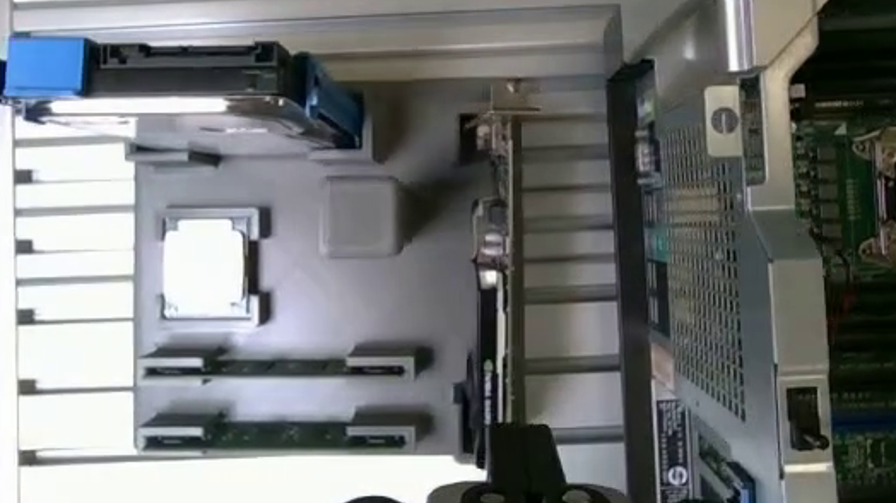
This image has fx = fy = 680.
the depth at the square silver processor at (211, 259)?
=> ~36.1cm.
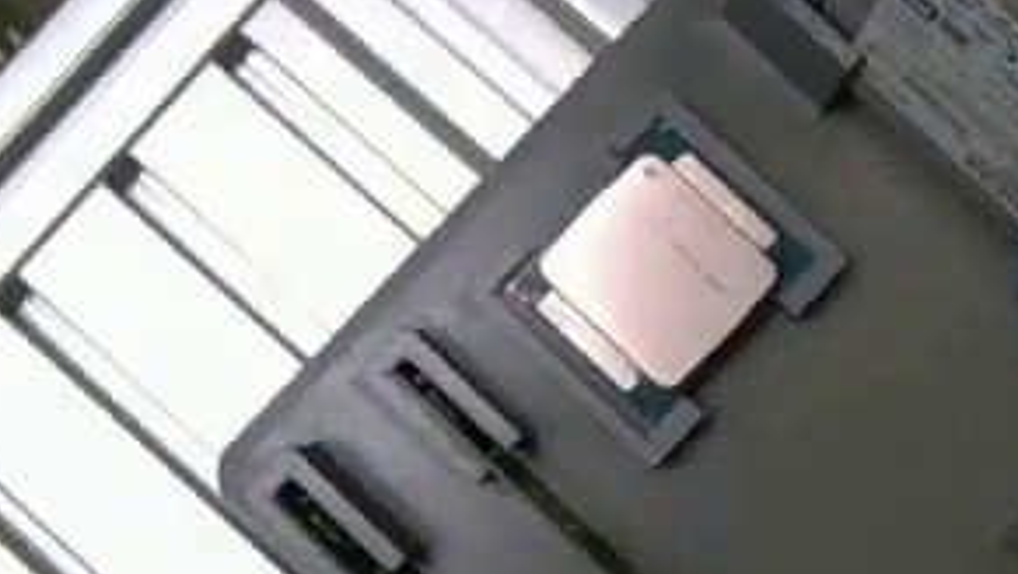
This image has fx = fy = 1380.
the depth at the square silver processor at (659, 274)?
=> ~30.6cm.
